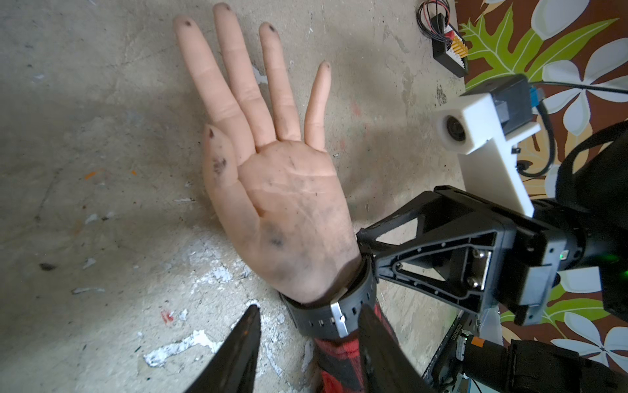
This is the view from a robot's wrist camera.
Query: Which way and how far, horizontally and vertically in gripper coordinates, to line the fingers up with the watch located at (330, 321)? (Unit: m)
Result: right by 0.011m / down by 0.040m
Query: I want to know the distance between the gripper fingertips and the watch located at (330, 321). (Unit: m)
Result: 0.049m
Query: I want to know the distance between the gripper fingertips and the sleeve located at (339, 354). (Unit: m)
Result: 0.077m
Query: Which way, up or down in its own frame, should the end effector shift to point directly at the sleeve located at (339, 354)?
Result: down
